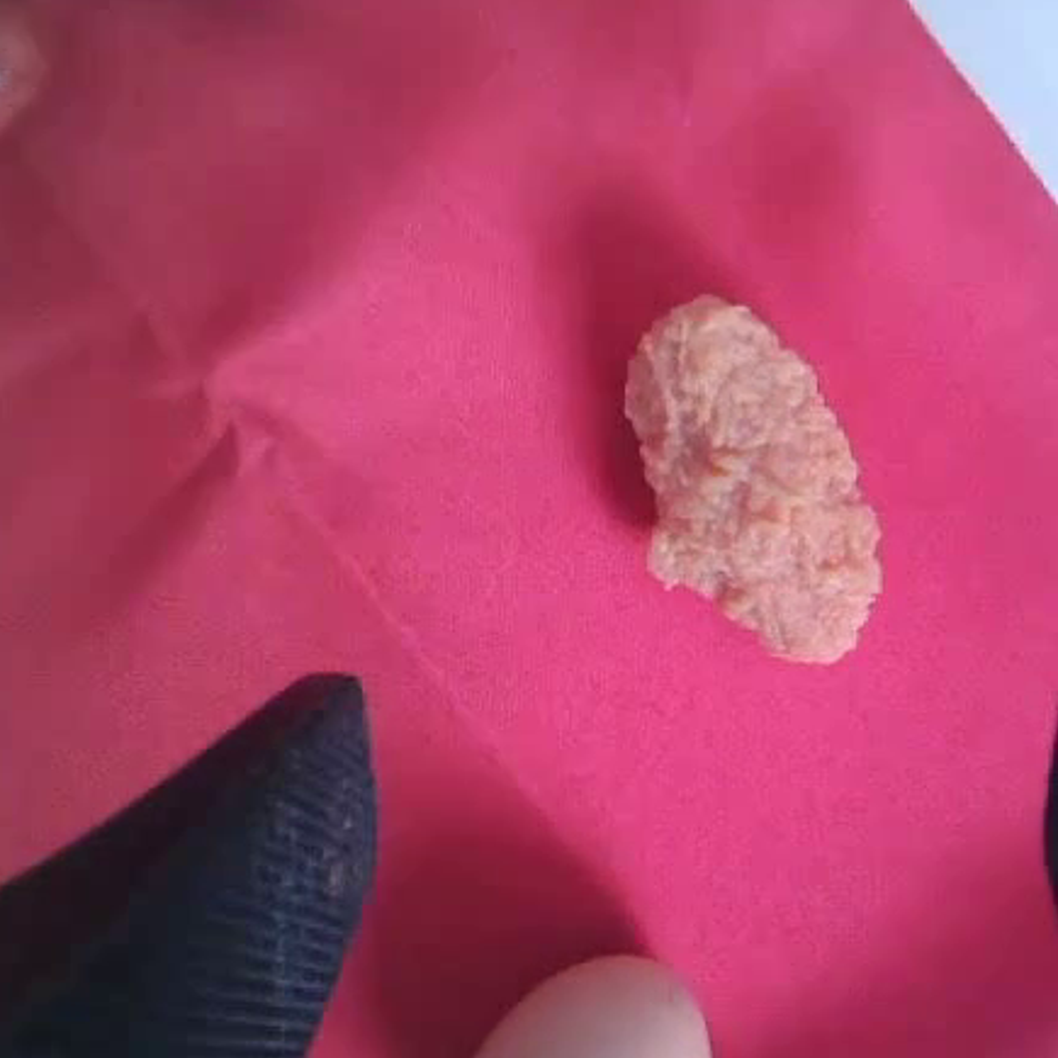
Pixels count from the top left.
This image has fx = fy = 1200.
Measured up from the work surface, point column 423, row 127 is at 0.000 m.
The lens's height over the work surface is 0.235 m.
